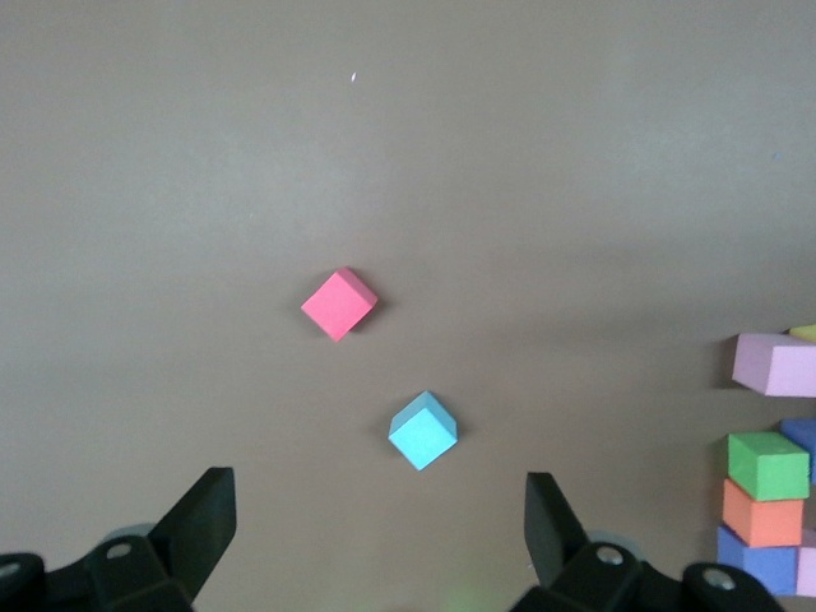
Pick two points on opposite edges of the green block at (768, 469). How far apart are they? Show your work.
Physical size ~ 8.4 cm
Opposite edges: (768, 432), (768, 500)
Size in pixels = 500 - 432 = 68 px
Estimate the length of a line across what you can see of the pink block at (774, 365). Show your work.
Physical size ~ 7.4 cm
Opposite edges: (774, 334), (774, 395)
Size in pixels = 395 - 334 = 61 px
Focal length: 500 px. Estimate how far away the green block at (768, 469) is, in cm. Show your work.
Distance from the camera = focal length * physical size / size in pixels = 500 * 8.4 / 68 = 61.8 cm
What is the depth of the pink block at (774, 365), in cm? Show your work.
Distance from the camera = focal length * physical size / size in pixels = 500 * 7.4 / 61 = 60.7 cm
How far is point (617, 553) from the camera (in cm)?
10.4
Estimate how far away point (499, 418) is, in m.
0.654
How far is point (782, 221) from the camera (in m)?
0.589
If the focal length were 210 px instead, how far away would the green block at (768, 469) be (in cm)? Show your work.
Distance from the camera = focal length * physical size / size in pixels = 210 * 8.4 / 68 = 25.9 cm
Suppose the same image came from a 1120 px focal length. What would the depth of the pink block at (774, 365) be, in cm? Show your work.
Distance from the camera = focal length * physical size / size in pixels = 1120 * 7.4 / 61 = 135.9 cm
